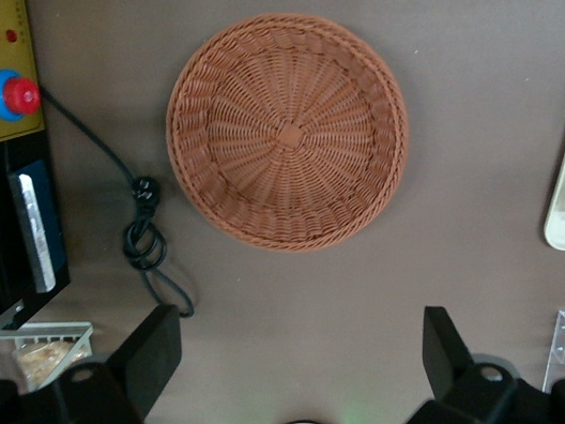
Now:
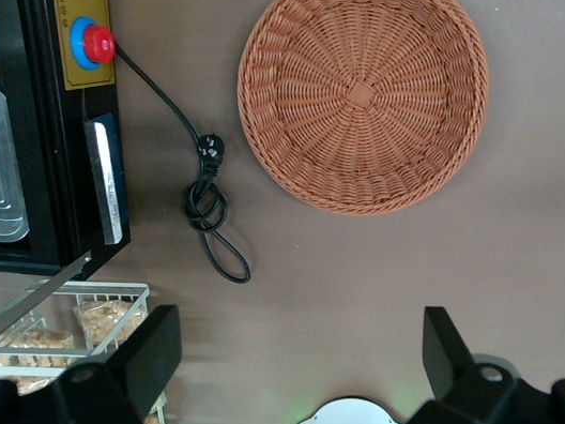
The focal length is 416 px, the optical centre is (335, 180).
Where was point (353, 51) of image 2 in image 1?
[280, 95]
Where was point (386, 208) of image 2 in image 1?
[319, 244]
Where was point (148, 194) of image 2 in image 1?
[86, 235]
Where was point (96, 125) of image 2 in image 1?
[21, 177]
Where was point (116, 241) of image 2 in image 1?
[48, 289]
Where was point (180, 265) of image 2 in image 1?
[123, 302]
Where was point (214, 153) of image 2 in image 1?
[149, 195]
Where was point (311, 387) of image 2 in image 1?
[261, 414]
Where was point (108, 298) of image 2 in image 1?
[49, 339]
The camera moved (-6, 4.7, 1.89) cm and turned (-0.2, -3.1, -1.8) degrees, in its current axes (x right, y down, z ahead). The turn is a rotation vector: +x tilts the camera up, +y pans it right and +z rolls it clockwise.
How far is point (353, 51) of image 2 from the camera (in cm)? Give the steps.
Same point in image 1: (280, 95)
Lens distortion: small
Corrected for the turn = (280, 95) rotated by (0.2, 3.1, 1.8) degrees = (305, 93)
Shift in x = 305 - 353 = -48 px
Pixels from centre = 305 - 335 = -30 px
Depth = (focal length × move right - pixels from centre × move ahead) / shift = (416 × (-6) - (-30) × 1.89) / (-48) = (-2496 - (-56.7)) / (-48) = -2439.3 / (-48) = 50.8 cm
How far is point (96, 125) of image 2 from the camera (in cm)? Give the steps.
Same point in image 1: (21, 177)
Lens distortion: small
Corrected for the turn = (21, 177) rotated by (0.2, 3.1, 1.8) degrees = (55, 167)
Shift in y = 167 - 125 = 42 px
Pixels from centre = 167 - 180 = -13 px
Depth = (focal length × move down - pixels from centre × move ahead) / shift = (416 × 4.7 - (-13) × 1.89) / 42 = (1955.2 - (-24.57)) / 42 = 1979.77 / 42 = 47.1 cm
